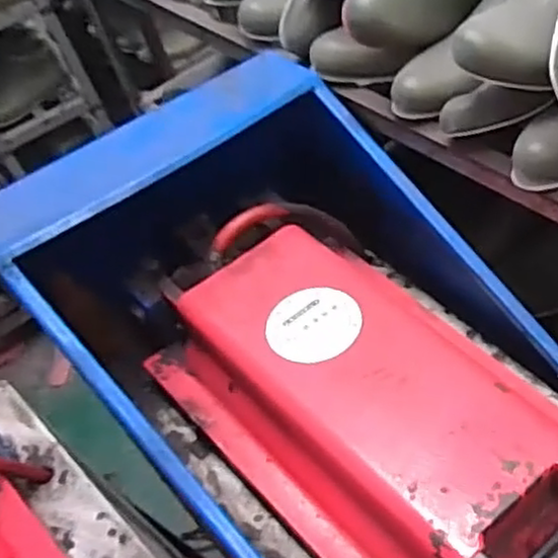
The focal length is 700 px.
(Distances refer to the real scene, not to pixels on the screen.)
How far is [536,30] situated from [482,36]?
49mm

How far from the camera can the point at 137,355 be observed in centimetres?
91.0

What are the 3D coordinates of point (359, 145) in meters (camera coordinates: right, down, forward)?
(0.099, -0.153, 0.852)

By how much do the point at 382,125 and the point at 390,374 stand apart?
31.1cm

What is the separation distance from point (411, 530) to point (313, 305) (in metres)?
0.27

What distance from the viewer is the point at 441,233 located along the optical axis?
0.79 m

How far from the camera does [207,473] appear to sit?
31.01 inches

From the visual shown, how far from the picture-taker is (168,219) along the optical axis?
0.91 meters

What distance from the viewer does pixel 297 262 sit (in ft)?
2.60

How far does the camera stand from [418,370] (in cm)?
64.8

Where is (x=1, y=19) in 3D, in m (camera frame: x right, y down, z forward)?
(-0.525, -0.496, 1.660)

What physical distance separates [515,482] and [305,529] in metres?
0.23

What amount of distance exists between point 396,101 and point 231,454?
1.374ft

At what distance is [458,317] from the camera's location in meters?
0.85

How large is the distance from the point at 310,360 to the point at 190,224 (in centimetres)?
29.1

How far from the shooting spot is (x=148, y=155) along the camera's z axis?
84.8 cm

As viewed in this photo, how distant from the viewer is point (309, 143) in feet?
2.93

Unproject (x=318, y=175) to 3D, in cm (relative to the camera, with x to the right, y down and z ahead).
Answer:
(5.6, -12.4, 91.2)
